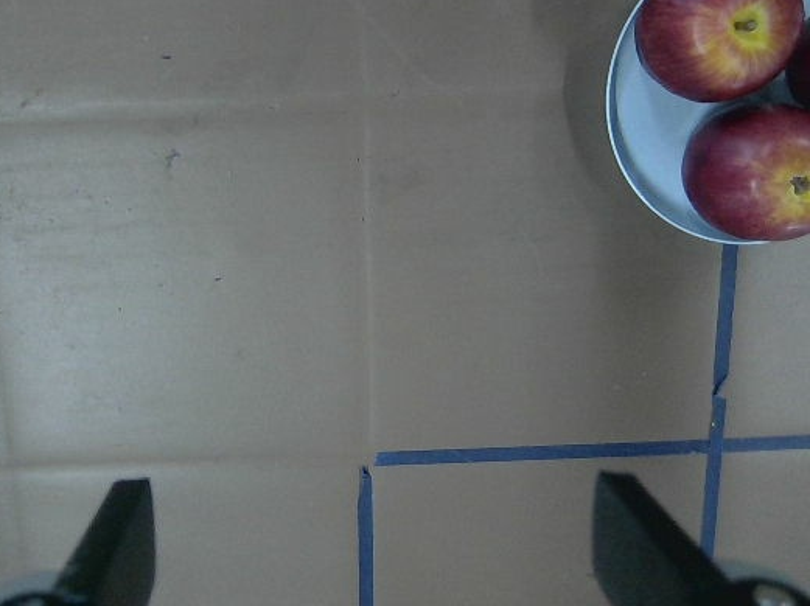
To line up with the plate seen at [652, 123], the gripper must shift right.
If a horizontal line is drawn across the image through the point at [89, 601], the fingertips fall above it.
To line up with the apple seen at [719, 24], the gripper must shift right.
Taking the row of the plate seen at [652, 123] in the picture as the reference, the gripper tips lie below it.
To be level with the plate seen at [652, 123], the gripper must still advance 11.4 inches.
